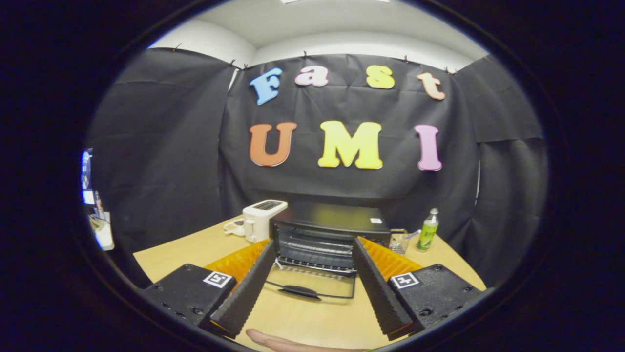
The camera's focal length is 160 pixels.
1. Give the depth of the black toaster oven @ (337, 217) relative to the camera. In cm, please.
43.7
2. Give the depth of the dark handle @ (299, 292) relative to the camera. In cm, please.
28.2
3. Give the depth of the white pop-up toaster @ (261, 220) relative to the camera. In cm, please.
49.8
